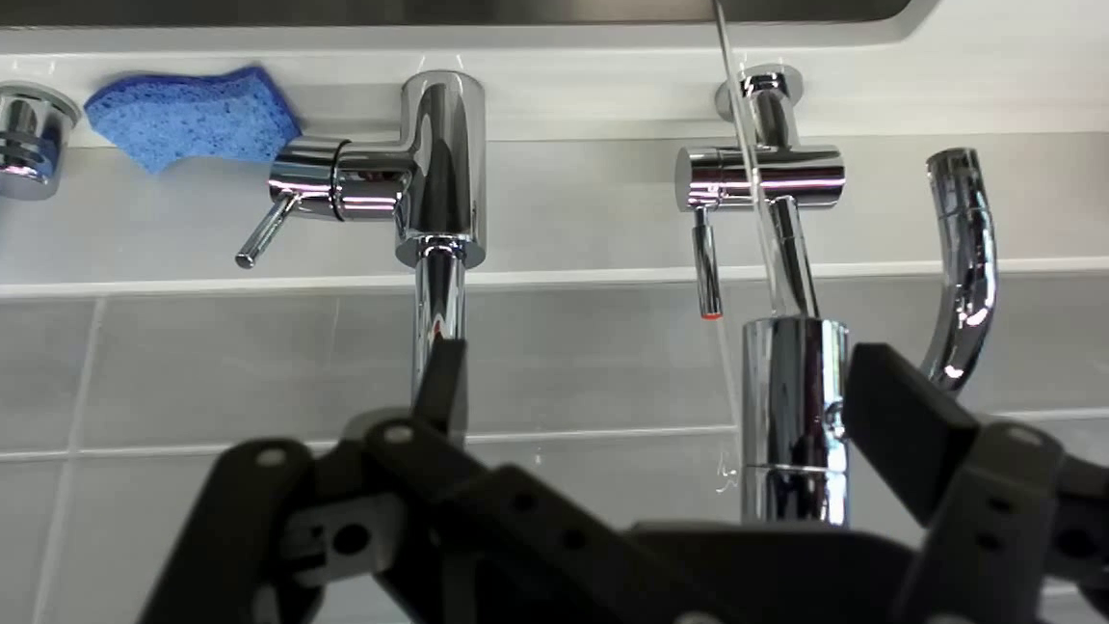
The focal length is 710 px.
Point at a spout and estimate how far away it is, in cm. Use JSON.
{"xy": [959, 192], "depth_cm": 27.5}
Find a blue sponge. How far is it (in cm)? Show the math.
Pixel: (171, 118)
Edge pixels: (95, 128), (290, 111)
Size in pixels = sqrt((290 - 95)^2 + (128 - 111)^2) = 196 px
Physical size ≈ 11.1 cm
Distance = focal length * physical size / size in pixels = 710 * 11.1 / 196 = 40.2 cm
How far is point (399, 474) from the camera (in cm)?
10.6
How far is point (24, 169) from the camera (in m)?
0.408
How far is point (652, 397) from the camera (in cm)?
45.1
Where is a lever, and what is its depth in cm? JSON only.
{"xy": [286, 202], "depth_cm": 40.2}
